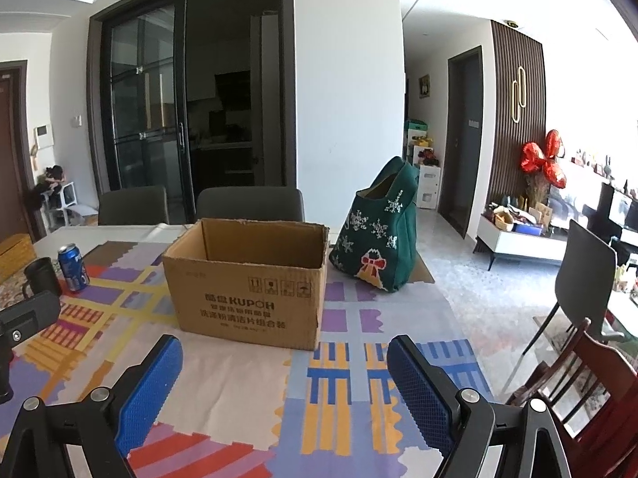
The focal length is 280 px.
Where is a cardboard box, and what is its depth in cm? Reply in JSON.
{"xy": [249, 281], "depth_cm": 35.7}
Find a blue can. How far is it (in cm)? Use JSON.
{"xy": [70, 257], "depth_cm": 50.1}
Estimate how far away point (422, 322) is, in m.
0.445
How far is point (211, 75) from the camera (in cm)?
289.2
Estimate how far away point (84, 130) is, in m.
1.541
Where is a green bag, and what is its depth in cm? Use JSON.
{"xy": [374, 249], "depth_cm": 50.8}
